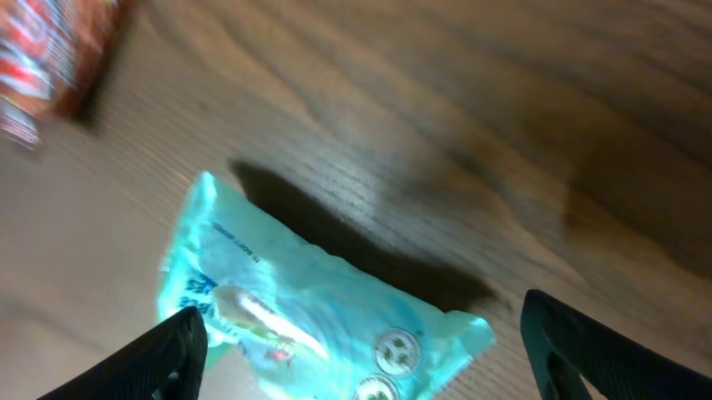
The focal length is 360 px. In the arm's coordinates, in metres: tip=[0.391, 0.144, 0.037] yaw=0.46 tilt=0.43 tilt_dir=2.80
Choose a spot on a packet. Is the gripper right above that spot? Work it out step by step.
Packet: pixel (339, 339)
Going straight down, the gripper lands at: (373, 299)
Offset right in the image ≈ -0.008 m
Offset up in the image ≈ -0.010 m
Image right, in the arm's axes = (cos(yaw), sin(yaw)) = (cos(0.46), sin(0.46)) = (0.896, 0.444)
Image up, in the arm's axes = (-sin(yaw), cos(yaw)) = (-0.444, 0.896)
Move = offset right · image right + offset up · image up = -0.008 · (0.896, 0.444) + (-0.010) · (-0.444, 0.896) = (-0.003, -0.013) m
New position = tip + move = (0.391, 0.144) + (-0.003, -0.013) = (0.388, 0.131) m
Distance to move = √((-0.003)² + (-0.013)²) = 0.013 m
Lined up (within 0.02 m)? 0.013 < 0.02, so yes
